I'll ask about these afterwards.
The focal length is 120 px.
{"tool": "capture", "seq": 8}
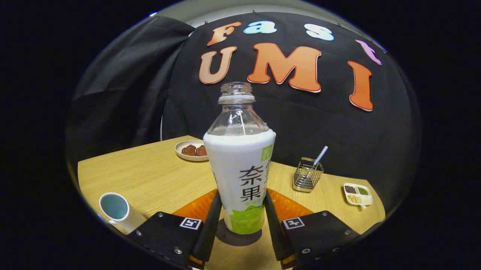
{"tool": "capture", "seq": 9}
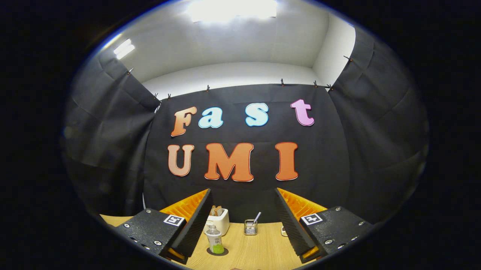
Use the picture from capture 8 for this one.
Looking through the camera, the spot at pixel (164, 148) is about 19.6 inches away.
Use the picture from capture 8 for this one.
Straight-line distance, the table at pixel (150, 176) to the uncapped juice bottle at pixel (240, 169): 14.8 inches.
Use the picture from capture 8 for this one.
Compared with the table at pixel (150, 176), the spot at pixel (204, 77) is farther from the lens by 16.4 inches.
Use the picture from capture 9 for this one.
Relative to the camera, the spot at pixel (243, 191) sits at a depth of 28.1 inches.
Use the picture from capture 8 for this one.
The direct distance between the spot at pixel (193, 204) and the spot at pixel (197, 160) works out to 14.0 inches.
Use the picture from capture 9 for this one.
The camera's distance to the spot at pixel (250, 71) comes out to 61.1 inches.
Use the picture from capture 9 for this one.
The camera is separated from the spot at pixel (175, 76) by 65.5 inches.
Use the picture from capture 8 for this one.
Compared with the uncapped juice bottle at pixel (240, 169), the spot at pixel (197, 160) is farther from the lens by 13.6 inches.
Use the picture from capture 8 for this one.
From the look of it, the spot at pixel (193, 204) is 3.9 inches from the camera.
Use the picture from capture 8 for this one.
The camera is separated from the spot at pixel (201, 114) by 30.7 inches.
